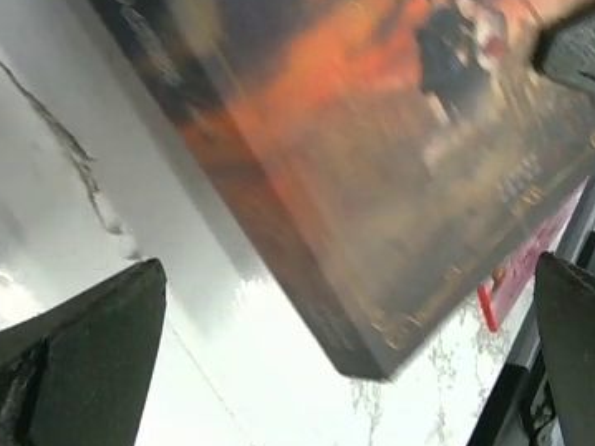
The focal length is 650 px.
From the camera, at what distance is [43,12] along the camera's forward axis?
0.16 meters

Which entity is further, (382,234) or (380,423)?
(380,423)

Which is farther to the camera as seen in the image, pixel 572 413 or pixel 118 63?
pixel 118 63

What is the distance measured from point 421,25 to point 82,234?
104 millimetres

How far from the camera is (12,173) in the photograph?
0.524ft

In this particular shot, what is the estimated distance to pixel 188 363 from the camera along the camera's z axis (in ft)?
0.70

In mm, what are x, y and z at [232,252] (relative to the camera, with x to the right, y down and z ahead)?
(-21, 10, 221)

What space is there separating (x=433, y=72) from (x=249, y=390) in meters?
0.13

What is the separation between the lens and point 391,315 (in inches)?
7.08

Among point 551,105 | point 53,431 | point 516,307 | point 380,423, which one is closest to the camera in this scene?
point 53,431

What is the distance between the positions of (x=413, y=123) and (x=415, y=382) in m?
0.21

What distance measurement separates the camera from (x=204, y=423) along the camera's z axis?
222mm

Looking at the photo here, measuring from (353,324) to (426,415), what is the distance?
0.20 meters

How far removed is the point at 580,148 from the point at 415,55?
3.10 inches

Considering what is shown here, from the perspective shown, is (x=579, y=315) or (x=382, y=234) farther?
(x=382, y=234)

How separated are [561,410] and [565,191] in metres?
0.10

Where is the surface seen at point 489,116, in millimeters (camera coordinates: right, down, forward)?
(55, -30, 181)

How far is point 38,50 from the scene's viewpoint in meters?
0.16

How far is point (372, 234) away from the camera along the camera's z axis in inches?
6.67

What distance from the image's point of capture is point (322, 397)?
27.4 centimetres

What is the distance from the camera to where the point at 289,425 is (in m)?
0.26

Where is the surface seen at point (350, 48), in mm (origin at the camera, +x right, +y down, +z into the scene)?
(13, -41, 151)

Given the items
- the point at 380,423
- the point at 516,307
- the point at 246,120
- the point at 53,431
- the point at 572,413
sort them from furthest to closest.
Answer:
the point at 516,307 → the point at 380,423 → the point at 246,120 → the point at 572,413 → the point at 53,431
